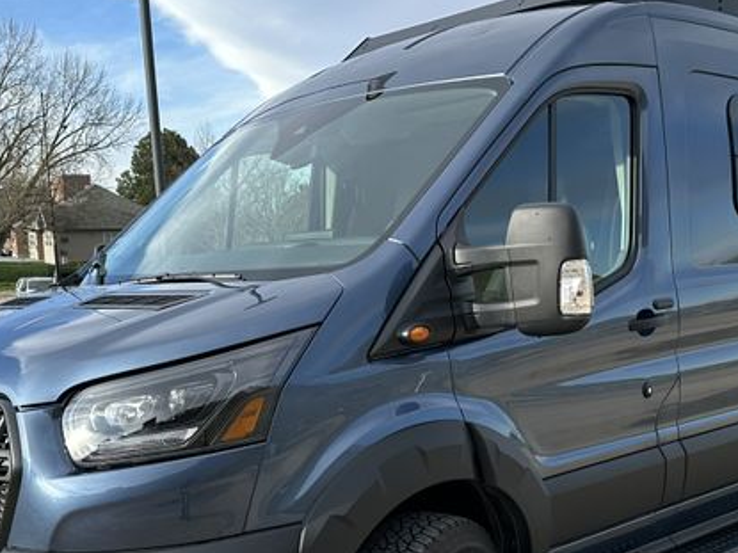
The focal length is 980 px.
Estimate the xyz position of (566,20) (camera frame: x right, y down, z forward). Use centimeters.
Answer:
(71, -92, 356)

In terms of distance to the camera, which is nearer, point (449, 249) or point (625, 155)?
point (449, 249)

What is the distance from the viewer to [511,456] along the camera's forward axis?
3018 mm

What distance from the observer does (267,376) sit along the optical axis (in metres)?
2.51

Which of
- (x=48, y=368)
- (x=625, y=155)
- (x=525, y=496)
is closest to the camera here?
(x=48, y=368)

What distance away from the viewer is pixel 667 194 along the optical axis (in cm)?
369

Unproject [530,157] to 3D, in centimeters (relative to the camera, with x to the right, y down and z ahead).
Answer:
(54, -39, 326)

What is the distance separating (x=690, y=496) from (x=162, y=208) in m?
2.40

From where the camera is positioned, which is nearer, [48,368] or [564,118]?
[48,368]

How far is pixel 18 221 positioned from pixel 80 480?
59.4 m

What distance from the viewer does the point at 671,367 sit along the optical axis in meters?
3.61

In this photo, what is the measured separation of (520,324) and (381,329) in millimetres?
411

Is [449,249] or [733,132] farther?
[733,132]

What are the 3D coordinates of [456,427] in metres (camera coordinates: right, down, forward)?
(0.26, 0.45, 2.85)

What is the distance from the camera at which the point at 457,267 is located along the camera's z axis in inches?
114

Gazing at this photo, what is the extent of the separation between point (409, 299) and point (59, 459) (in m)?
1.03

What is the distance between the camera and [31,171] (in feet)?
188

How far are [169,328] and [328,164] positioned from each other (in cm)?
114

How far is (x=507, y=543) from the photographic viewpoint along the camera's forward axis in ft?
10.4

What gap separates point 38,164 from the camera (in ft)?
187

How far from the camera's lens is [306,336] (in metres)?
2.61

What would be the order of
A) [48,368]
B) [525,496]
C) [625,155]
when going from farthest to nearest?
[625,155] → [525,496] → [48,368]

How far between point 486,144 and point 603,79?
0.70m
